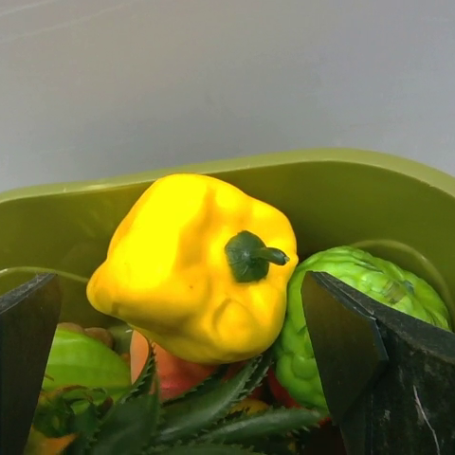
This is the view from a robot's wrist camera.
Question: will need to grip the yellow pepper at (191, 277), how wide is it
Answer in mm. Just the number.
Answer: 77

Question: depth of the bin at (364, 198)
Answer in mm. Just the number.
Answer: 169

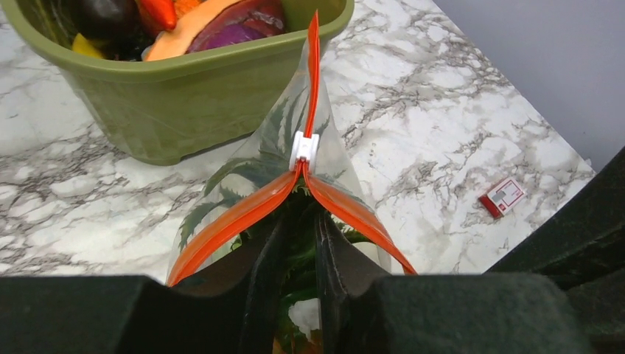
Question: will need to grip the small red-and-white tag at (504, 195), how wide is it
Answer in mm. Just the number.
Answer: 38

Question: depth of the small red-and-white tag at (504, 195)
Answer in mm. Just the number.
Answer: 458

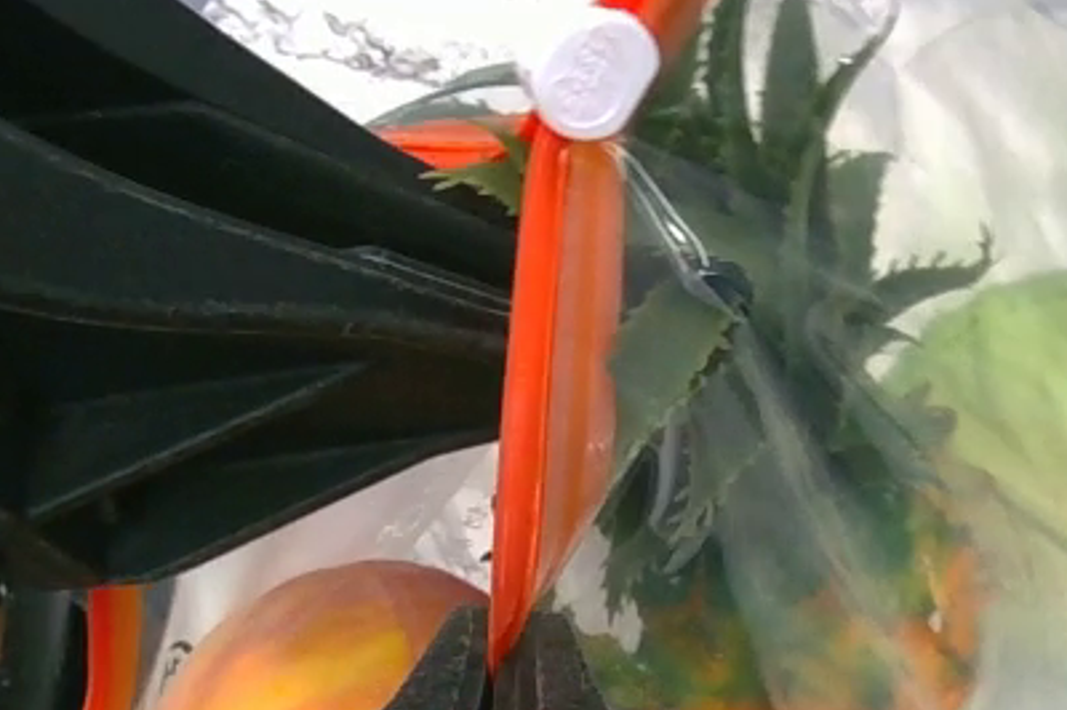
Question: will need to grip the white slider at (588, 70), how wide is it
Answer in mm. Just the number.
Answer: 16

Question: depth of the white slider at (588, 70)
Answer in mm. Just the number.
Answer: 139

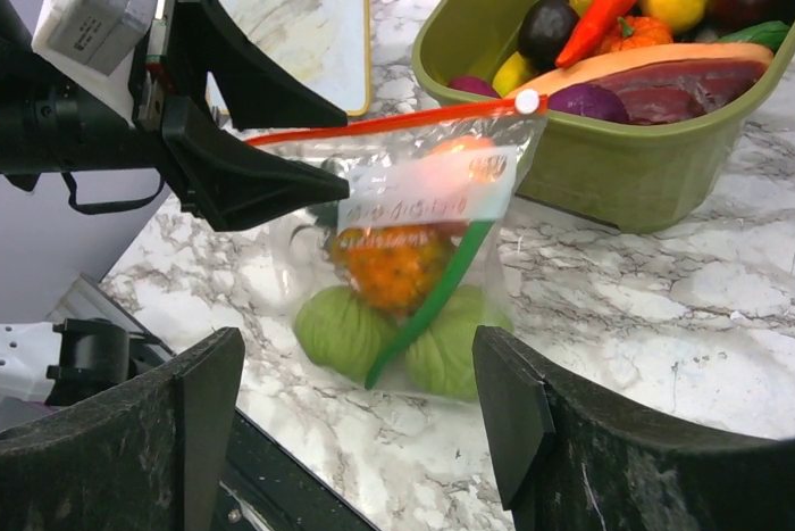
Question: will need to grip the orange bumpy fruit at (393, 258), how wide is it
Answer in mm. Just the number.
Answer: 76

Question: depth of the orange bumpy fruit at (393, 258)
Answer in mm. Just the number.
Answer: 366

